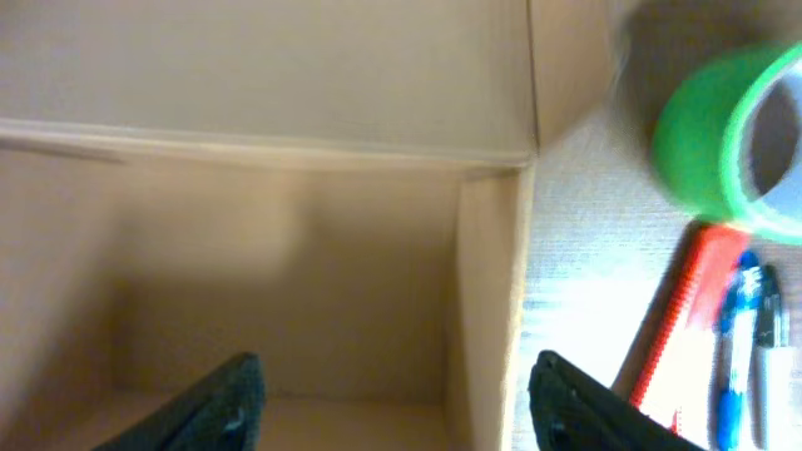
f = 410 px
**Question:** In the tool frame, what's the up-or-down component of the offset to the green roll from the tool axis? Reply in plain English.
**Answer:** In end-effector coordinates, the vertical delta from the gripper's pointing axis to the green roll is 33 mm up.

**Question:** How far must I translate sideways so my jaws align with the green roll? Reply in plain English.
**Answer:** Measured sideways from the fingers, the position of the green roll is 139 mm to the right.

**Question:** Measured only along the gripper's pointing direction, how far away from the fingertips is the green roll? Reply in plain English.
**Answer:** The gripper's remaining advance to be level with the green roll is 100 mm.

